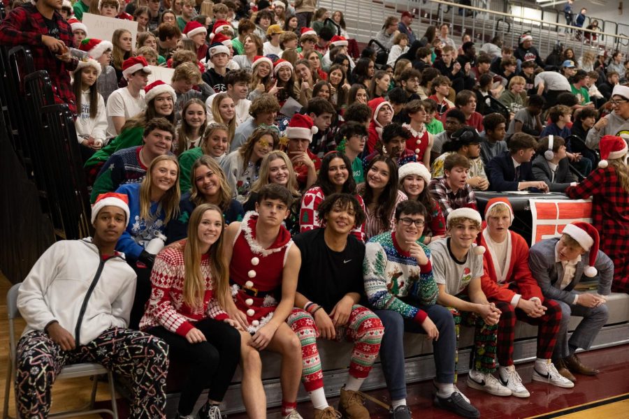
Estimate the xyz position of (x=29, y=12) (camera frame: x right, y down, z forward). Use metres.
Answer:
(-1.96, -1.35, 4.93)

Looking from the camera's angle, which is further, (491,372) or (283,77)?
(283,77)

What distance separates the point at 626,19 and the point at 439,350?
21844 mm

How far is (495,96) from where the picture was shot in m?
10.2

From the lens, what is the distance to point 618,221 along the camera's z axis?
5.51 meters

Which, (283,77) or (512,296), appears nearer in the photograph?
(512,296)

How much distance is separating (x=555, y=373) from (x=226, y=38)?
17.1 feet

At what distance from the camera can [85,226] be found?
4.13 meters

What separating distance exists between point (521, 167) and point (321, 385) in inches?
132

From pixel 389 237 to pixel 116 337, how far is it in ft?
5.39

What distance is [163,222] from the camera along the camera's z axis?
12.9 ft

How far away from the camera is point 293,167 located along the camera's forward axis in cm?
496

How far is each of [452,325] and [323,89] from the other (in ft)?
10.4

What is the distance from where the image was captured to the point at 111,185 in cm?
411

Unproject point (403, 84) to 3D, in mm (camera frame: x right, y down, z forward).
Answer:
(992, -1396, 7992)

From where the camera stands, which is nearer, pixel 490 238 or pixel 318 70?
pixel 490 238

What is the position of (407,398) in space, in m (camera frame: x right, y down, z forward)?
(0.53, 1.08, 4.11)

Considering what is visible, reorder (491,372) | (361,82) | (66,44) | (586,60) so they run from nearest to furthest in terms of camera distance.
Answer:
(491,372) → (66,44) → (361,82) → (586,60)

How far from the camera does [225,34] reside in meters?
8.37

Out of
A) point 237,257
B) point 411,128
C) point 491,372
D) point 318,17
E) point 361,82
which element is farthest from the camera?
point 318,17

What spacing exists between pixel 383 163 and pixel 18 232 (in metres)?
2.65

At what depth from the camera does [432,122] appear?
277 inches

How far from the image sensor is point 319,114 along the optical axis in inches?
226
